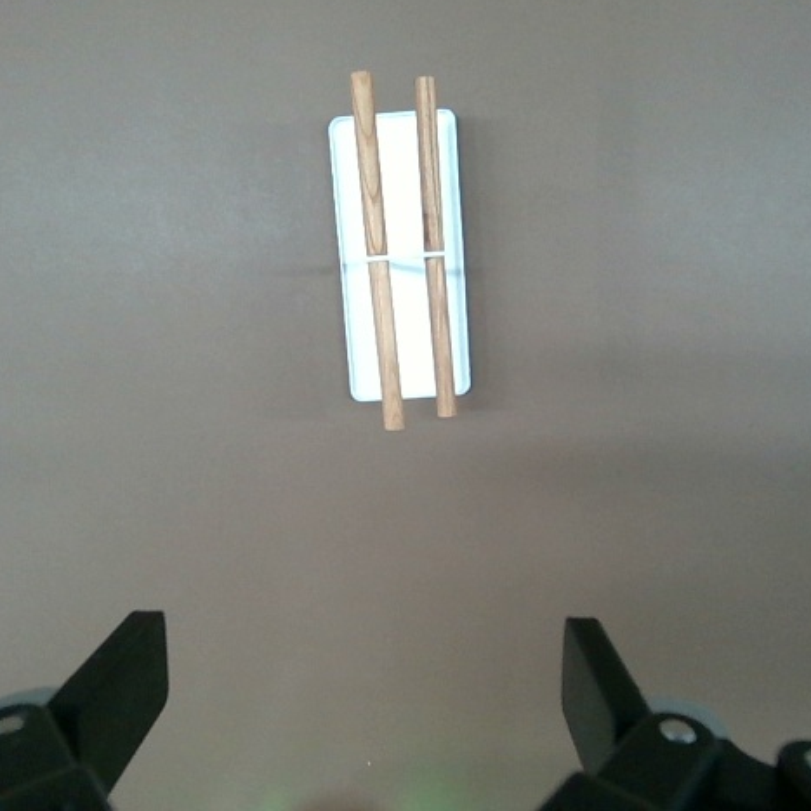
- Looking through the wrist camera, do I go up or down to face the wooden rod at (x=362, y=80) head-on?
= up
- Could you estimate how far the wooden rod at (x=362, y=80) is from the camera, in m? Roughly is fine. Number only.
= 0.44
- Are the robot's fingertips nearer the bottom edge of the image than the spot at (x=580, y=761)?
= Nope.
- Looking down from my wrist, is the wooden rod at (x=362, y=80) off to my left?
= Yep.
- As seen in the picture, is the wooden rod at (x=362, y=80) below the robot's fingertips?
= Nope.
